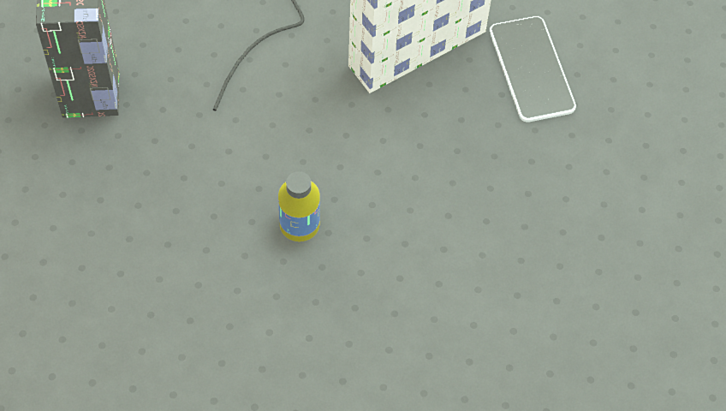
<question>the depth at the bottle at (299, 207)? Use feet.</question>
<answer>5.7 ft</answer>
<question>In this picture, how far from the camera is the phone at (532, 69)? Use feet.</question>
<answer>6.4 ft</answer>
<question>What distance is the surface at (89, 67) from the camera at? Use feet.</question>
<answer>5.9 ft</answer>
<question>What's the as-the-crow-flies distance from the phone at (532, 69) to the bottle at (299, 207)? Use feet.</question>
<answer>1.3 ft</answer>
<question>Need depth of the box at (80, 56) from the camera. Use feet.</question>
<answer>5.8 ft</answer>
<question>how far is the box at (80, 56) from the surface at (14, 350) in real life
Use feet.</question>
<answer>1.2 ft</answer>
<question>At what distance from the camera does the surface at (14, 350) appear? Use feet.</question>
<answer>5.7 ft</answer>
